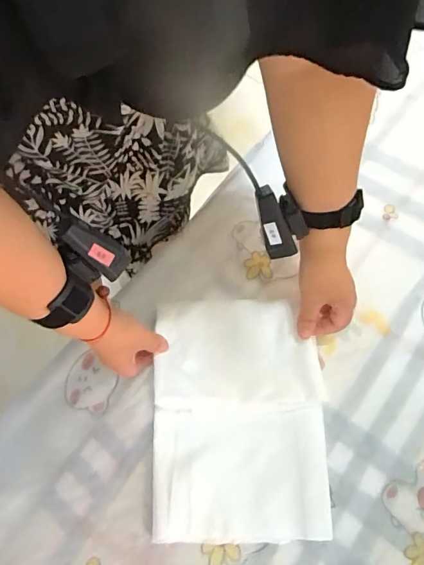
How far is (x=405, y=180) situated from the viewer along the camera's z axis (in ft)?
2.139

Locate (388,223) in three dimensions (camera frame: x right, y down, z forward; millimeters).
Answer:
(263, -89, 627)

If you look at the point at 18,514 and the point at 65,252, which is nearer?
the point at 65,252

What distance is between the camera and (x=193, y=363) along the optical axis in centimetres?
52.6

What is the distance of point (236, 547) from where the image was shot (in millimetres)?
465

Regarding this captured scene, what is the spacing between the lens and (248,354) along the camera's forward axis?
0.527 meters

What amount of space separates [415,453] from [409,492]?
0.045 metres

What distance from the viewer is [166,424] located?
50.8 centimetres

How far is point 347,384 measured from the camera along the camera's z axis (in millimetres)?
545

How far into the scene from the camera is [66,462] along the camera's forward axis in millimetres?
509

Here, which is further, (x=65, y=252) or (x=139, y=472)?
(x=139, y=472)

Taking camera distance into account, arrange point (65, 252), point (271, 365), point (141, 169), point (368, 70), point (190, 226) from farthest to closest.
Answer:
point (190, 226) > point (141, 169) > point (271, 365) > point (65, 252) > point (368, 70)

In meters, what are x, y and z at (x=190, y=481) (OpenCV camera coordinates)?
(-0.025, 0.229, 0.485)

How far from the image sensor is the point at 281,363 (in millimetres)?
515

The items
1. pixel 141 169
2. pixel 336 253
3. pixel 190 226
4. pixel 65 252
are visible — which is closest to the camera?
pixel 65 252

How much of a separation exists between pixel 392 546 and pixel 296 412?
0.170m

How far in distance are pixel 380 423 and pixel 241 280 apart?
0.837 feet

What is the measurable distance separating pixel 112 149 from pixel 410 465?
51.5 cm

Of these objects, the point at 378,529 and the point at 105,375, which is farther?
the point at 105,375

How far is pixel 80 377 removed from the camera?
0.548 m

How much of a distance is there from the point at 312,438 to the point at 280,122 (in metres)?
0.357

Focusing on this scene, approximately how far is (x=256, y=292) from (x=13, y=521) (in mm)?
403

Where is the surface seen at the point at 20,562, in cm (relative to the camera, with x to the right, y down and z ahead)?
(-21.1, 30.9, 46.3)
